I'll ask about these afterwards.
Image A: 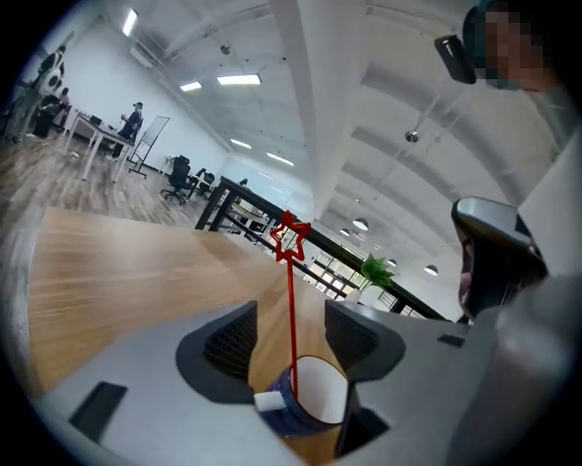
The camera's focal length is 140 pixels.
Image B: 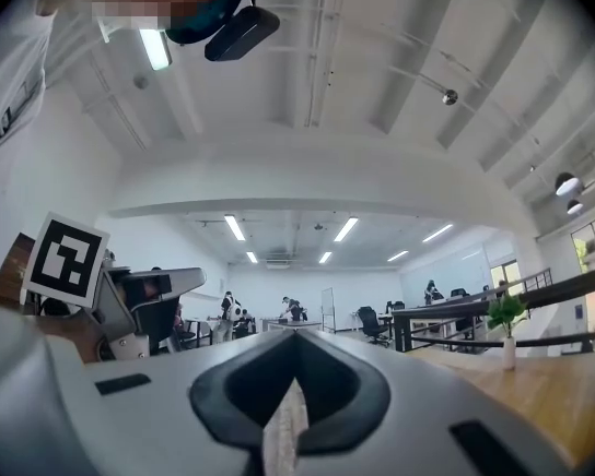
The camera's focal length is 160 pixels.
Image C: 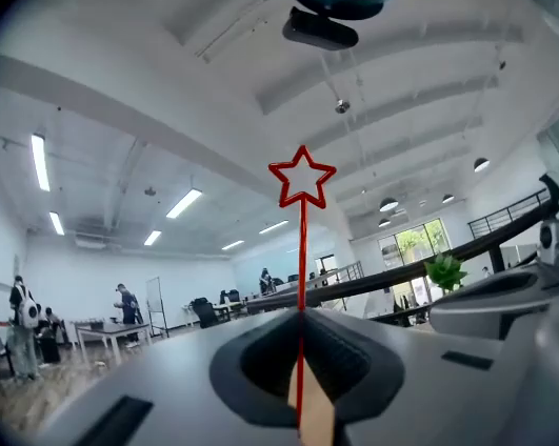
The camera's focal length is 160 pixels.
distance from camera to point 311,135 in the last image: 3.0 metres
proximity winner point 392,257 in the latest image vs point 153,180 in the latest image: point 153,180 in the latest image
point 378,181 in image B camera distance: 1.8 metres
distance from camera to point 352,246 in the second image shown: 5.9 metres
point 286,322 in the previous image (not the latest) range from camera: 3.5 metres
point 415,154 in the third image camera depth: 3.4 metres
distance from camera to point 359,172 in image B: 1.8 metres
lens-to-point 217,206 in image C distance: 4.5 metres
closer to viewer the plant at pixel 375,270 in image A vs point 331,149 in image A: the plant at pixel 375,270 in image A
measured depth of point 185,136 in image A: 3.8 metres
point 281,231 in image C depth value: 6.1 metres
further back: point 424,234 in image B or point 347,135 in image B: point 424,234 in image B
